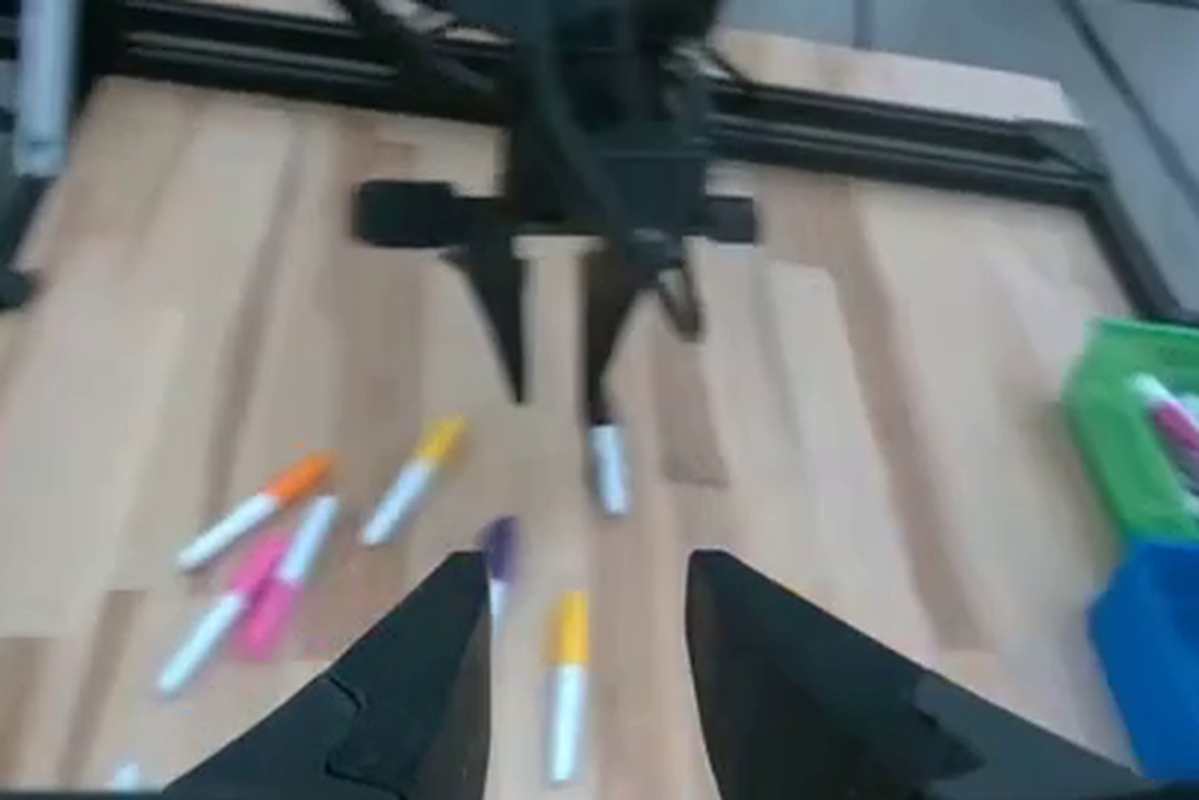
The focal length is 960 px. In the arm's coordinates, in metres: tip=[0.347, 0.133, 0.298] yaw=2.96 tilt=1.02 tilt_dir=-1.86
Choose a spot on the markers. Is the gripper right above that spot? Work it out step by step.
Markers: pixel (580, 680)
Spot straight below the gripper: below the picture
Gap right in the picture ~ 0.081 m
Gap up in the picture ~ 0.117 m
Picture right, in the arm's axes = (cos(yaw), sin(yaw)) = (cos(2.96), sin(2.96)) = (-0.984, 0.181)
Picture up, in the arm's axes = (-sin(yaw), cos(yaw)) = (-0.181, -0.984)
Move = gap right * picture right + gap up * picture up = 0.081 * (-0.984, 0.181) + 0.117 * (-0.181, -0.984) = (-0.101, -0.100) m
Target = tip + move = (0.347, 0.133) + (-0.101, -0.100) = (0.246, 0.033) m
Distance to move = sqrt((-0.101)**2 + (-0.100)**2) = 0.142 m
Lined up (within 0.02 m)? 0.142 >= 0.02, so no
